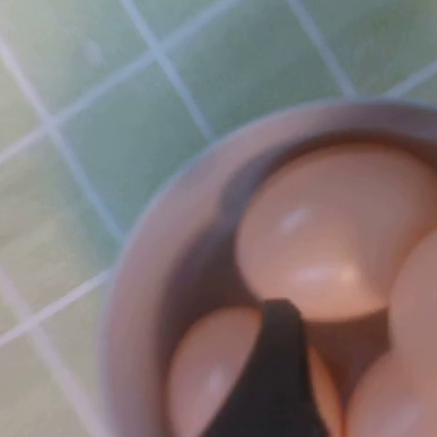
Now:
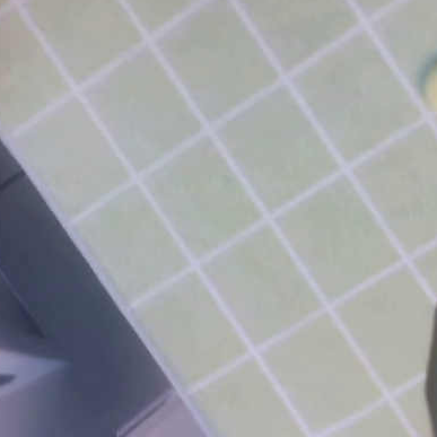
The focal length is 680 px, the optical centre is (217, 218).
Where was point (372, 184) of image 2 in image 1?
out of view
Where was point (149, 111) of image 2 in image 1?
out of view
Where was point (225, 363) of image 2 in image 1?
out of view
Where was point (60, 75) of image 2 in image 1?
out of view
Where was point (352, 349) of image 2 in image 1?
out of view
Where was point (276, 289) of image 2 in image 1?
out of view
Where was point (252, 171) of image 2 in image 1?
out of view
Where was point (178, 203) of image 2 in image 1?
out of view
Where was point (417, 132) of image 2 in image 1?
out of view
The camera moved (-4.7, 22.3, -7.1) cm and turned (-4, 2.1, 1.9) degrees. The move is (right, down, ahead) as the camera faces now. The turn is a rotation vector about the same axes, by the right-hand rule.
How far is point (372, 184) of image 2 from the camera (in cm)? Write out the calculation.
In image 1: out of view, so can't triangulate
Estimated depth: about 29.8 cm
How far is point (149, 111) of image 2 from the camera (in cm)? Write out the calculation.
In image 1: out of view, so can't triangulate
Estimated depth: about 30.8 cm
